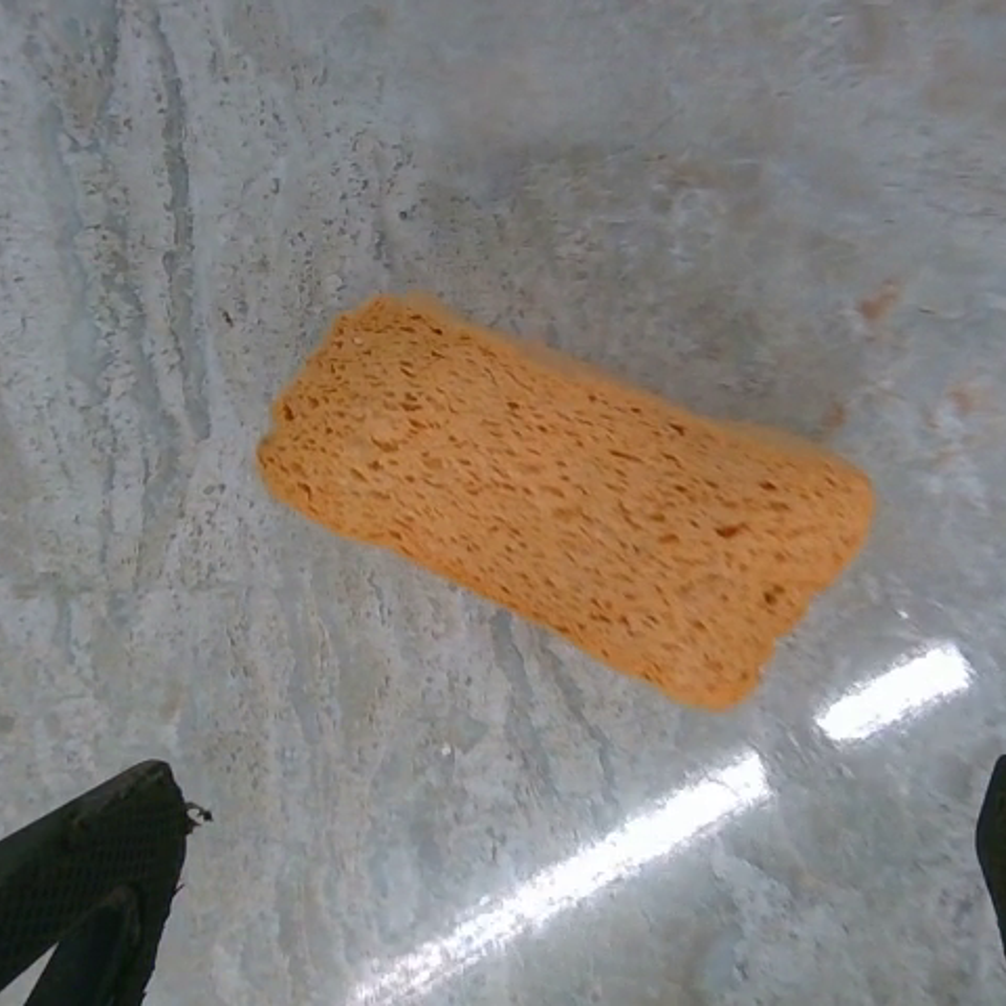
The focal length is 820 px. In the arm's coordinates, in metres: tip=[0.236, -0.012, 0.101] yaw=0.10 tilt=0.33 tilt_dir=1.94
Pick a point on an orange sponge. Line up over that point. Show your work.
Orange sponge: pixel (562, 493)
Going straight down, the gripper lands at: (611, 639)
Offset right in the picture ≈ -0.009 m
Offset up in the picture ≈ 0.028 m
Picture right, in the arm's axes = (cos(yaw), sin(yaw)) = (cos(0.10), sin(0.10)) = (0.995, 0.100)
Picture up, in the arm's axes = (-sin(yaw), cos(yaw)) = (-0.100, 0.995)
Move = offset right * picture right + offset up * picture up = -0.009 * (0.995, 0.100) + 0.028 * (-0.100, 0.995) = (-0.012, 0.027) m
Target = tip + move = (0.236, -0.012) + (-0.012, 0.027) = (0.224, 0.015) m
Length of the move = sqrt((-0.012)^2 + 0.027^2) = 0.030 m
Lined up to begin with (within 0.02 m)? 0.030 >= 0.02, so no
